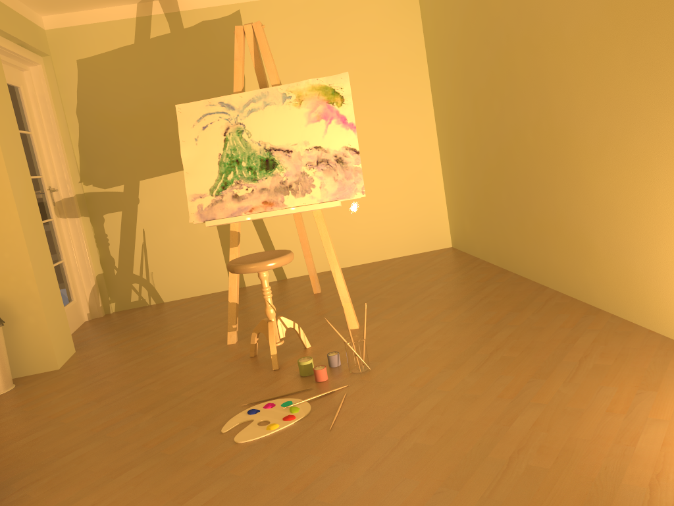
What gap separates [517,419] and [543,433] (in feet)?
0.42

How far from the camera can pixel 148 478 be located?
6.78ft

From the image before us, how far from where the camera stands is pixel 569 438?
1872 millimetres

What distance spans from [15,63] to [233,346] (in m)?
2.66

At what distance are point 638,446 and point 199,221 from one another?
252 cm

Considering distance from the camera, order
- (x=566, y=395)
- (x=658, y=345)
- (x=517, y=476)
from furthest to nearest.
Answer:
(x=658, y=345) > (x=566, y=395) > (x=517, y=476)

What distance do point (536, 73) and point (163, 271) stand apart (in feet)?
10.8

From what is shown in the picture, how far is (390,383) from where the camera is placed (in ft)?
8.31

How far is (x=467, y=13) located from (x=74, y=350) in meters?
3.48

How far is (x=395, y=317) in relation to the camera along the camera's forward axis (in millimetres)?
3447

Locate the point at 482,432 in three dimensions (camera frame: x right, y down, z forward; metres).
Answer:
(0.50, 0.61, 2.00)

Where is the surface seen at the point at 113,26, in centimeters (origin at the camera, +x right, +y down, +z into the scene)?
(-176, -179, 460)

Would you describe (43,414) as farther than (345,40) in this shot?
No

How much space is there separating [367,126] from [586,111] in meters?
2.42

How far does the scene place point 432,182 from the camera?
5150 mm

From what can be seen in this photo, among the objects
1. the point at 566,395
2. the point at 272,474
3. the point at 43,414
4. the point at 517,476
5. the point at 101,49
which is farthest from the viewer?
the point at 101,49

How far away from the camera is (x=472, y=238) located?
469cm

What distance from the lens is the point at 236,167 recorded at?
341cm

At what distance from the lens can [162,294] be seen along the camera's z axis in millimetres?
4967

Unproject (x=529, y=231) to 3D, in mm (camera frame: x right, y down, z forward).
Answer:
(1206, -134, 3656)

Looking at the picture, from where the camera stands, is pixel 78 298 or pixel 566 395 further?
pixel 78 298

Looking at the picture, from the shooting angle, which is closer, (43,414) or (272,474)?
(272,474)

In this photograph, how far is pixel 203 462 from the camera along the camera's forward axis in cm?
211
